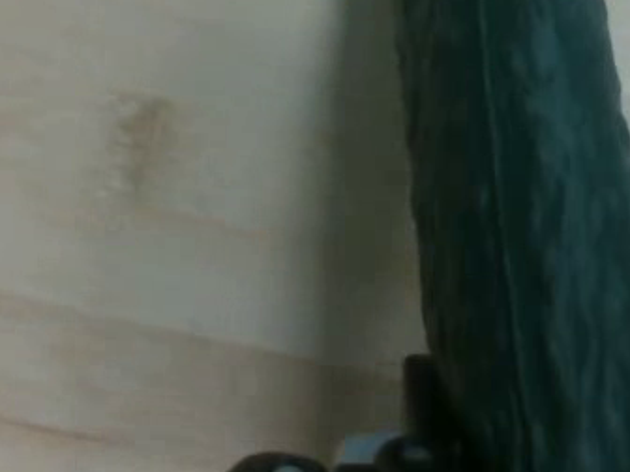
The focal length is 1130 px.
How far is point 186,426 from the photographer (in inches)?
7.91

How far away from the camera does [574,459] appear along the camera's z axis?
13.2cm

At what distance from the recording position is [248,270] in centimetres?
20.6

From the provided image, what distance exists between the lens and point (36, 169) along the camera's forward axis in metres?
0.207

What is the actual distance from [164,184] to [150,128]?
0.036 ft

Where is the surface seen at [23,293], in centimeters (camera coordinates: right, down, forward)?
(-5.2, 1.0, 20.3)

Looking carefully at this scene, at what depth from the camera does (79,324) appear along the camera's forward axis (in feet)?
0.665

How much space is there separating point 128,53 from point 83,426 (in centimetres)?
6.8

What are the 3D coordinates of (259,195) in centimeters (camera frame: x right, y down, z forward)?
(-1.0, -0.7, 20.8)

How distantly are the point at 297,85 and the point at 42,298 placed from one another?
0.060m

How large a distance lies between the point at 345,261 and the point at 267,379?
2.6 cm

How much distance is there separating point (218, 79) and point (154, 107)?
0.042 feet

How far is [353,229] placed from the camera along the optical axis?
208 mm

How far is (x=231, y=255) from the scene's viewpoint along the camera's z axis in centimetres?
20.6

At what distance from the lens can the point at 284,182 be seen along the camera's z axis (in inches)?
8.21

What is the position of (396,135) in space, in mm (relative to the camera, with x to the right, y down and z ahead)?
(15, -19, 210)

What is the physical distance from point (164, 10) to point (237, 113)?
24mm

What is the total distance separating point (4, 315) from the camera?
0.203m
